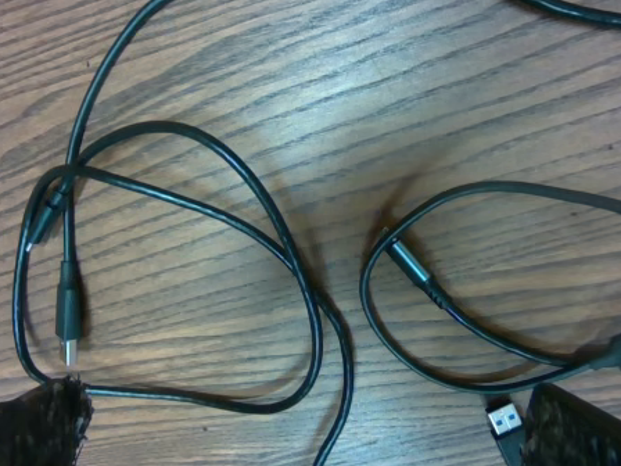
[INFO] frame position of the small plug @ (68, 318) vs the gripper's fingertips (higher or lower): higher
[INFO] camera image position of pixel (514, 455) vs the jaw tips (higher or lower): lower
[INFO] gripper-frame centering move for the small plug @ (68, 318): left: 11.4 centimetres / down: 5.0 centimetres
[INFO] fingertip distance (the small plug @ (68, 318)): 16.2 centimetres
